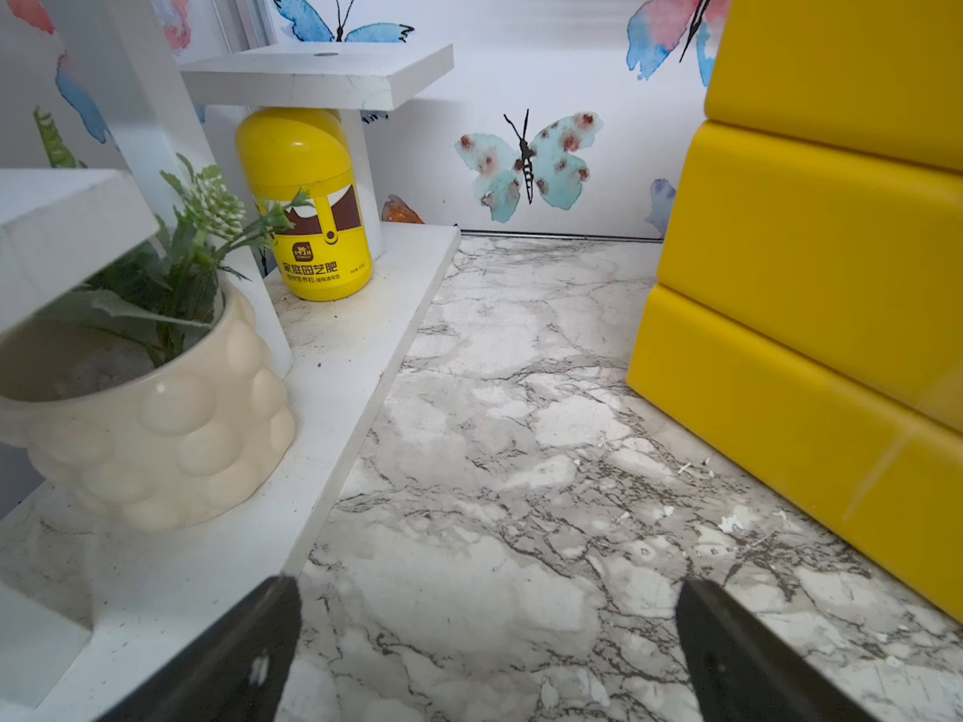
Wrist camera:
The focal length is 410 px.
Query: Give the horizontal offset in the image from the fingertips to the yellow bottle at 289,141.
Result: left by 12.4 cm
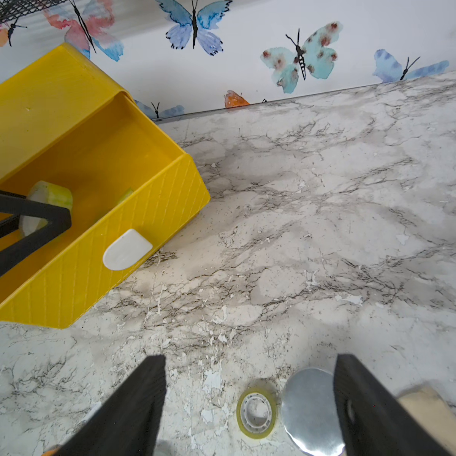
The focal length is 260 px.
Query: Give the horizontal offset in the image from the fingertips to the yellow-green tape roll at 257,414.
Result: right by 1.6 cm
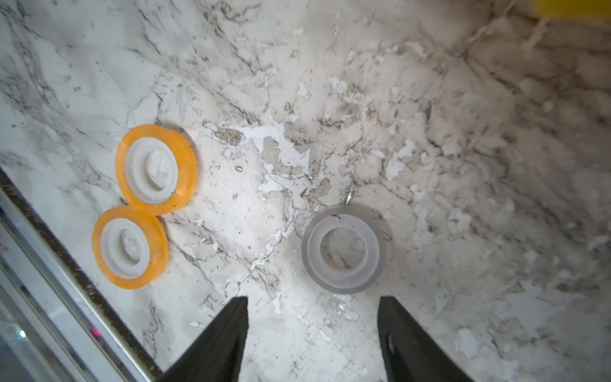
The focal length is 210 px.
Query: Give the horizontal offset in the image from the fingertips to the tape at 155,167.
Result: left by 10.3 cm
